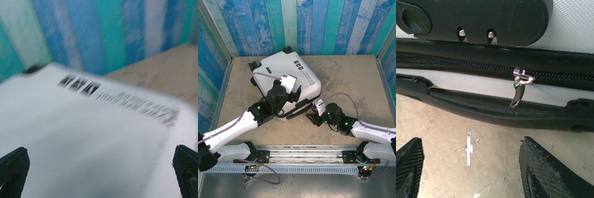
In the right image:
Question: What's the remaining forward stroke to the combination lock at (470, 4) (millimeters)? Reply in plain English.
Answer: 18 millimetres more.

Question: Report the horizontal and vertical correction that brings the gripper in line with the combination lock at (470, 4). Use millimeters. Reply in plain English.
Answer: Roughly 1 millimetre left and 66 millimetres up.

